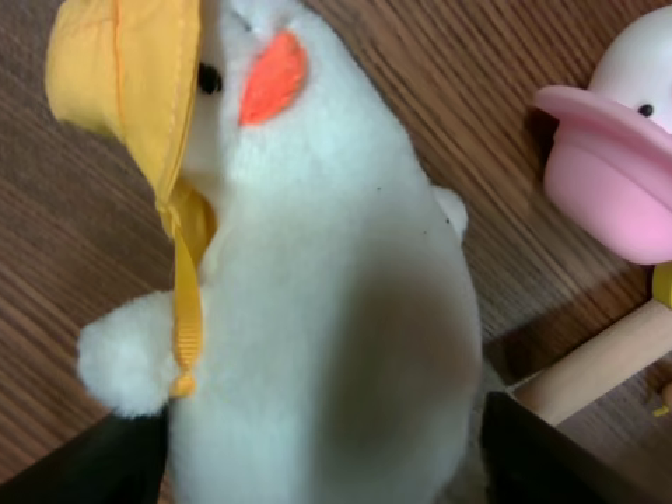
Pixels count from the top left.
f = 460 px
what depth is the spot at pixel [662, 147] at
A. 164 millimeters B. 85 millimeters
B
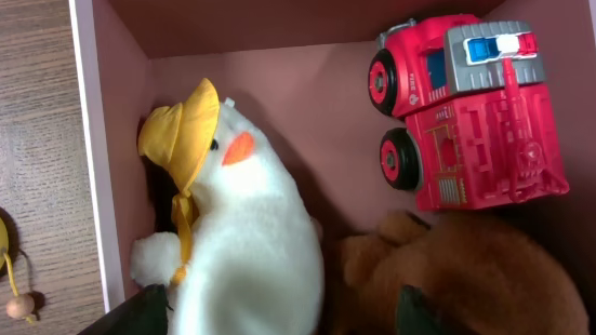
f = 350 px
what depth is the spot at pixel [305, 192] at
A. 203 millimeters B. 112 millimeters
A
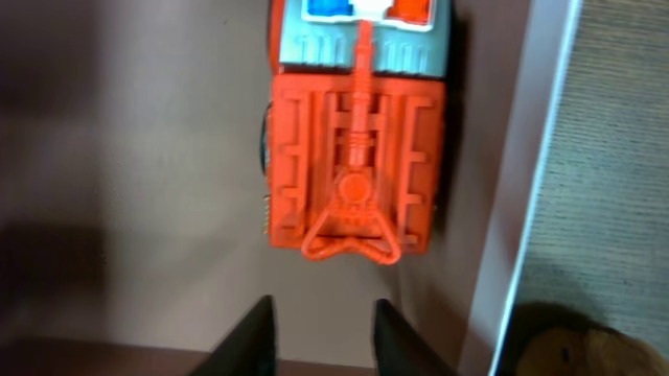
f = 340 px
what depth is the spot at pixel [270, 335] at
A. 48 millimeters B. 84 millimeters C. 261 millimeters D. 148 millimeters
B
